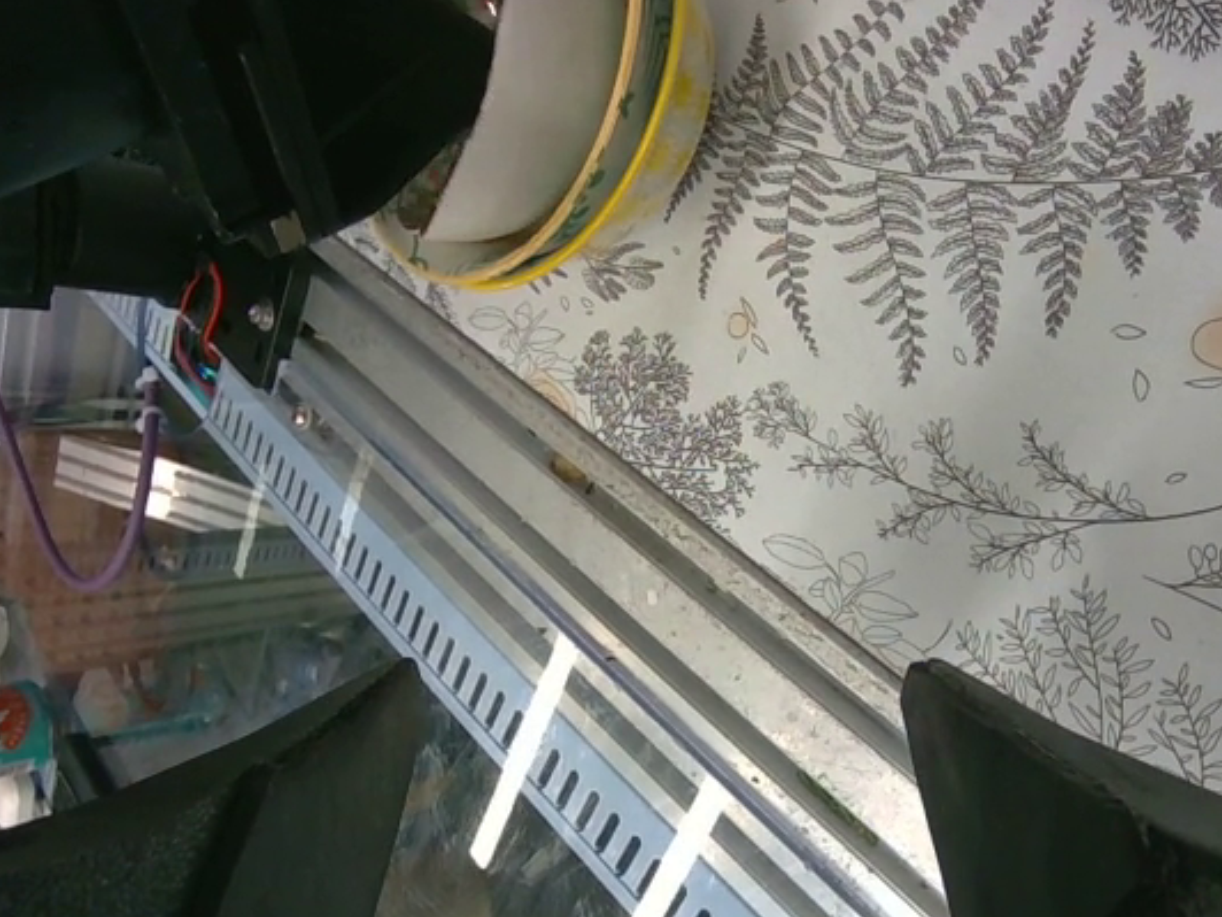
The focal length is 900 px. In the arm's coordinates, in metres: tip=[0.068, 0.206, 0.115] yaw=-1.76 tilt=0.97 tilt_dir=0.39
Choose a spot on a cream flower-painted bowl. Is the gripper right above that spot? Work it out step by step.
Cream flower-painted bowl: at (687, 83)
Where the gripper would land: (932, 582)
Gap right in the picture ≈ -0.050 m
Gap up in the picture ≈ 0.126 m
Picture right, in the arm's axes = (cos(yaw), sin(yaw)) = (cos(-1.76), sin(-1.76)) = (-0.188, -0.982)
Picture up, in the arm's axes = (-sin(yaw), cos(yaw)) = (0.982, -0.188)
Move = gap right · picture right + gap up · picture up = -0.050 · (-0.188, -0.982) + 0.126 · (0.982, -0.188) = (0.133, 0.025) m
Target = tip + move = (0.068, 0.206) + (0.133, 0.025) = (0.201, 0.231) m
Length of the move = √(0.133² + 0.025²) = 0.135 m
Lined up (within 0.02 m)? 0.135 ≥ 0.02, so no
